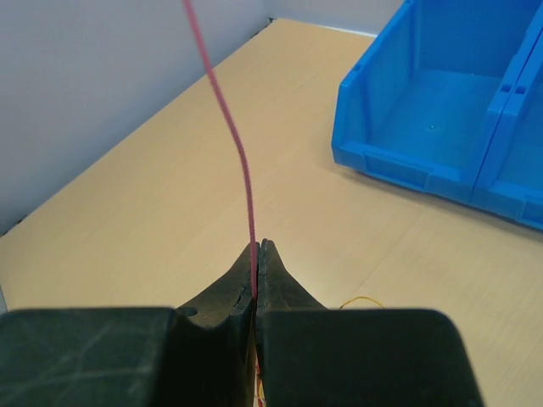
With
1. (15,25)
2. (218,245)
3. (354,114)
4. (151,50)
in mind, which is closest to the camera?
(354,114)

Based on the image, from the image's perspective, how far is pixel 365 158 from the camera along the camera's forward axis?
373 mm

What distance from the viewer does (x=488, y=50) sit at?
0.42 meters

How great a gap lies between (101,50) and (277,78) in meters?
0.31

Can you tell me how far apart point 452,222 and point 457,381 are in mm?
362

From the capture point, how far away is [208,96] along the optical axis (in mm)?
622

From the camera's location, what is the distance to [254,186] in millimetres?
457

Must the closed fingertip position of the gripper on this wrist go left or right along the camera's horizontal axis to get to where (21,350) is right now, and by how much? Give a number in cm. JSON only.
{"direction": "left", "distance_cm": 1.9}

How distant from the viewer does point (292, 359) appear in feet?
0.10

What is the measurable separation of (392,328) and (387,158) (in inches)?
13.53

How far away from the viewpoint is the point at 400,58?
43.0 centimetres

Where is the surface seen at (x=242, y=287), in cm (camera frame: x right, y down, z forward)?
(-0.8, 2.2, 9.2)

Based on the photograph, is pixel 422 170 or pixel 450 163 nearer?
pixel 422 170

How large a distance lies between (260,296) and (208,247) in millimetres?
345

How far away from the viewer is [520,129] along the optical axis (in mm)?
386

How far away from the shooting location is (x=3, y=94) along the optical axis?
51.9cm

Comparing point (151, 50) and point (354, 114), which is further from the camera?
point (151, 50)

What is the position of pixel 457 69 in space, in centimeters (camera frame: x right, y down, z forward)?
(25.6, -19.0, 45.9)

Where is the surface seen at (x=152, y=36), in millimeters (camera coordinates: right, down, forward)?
(-226, -318, 622)

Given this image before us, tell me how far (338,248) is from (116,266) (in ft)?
0.96

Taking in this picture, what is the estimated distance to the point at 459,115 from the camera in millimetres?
423

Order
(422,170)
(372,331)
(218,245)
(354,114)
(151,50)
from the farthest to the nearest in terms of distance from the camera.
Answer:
(151,50), (218,245), (354,114), (422,170), (372,331)

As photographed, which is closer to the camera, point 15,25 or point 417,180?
point 417,180

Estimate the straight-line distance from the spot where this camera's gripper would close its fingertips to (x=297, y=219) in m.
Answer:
0.26

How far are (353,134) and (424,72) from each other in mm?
191

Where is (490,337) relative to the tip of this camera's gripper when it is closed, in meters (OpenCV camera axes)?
(0.190, 0.093, 0.132)

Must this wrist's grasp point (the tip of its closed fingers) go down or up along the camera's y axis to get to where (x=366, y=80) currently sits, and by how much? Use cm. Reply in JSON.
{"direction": "up", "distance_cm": 16.1}
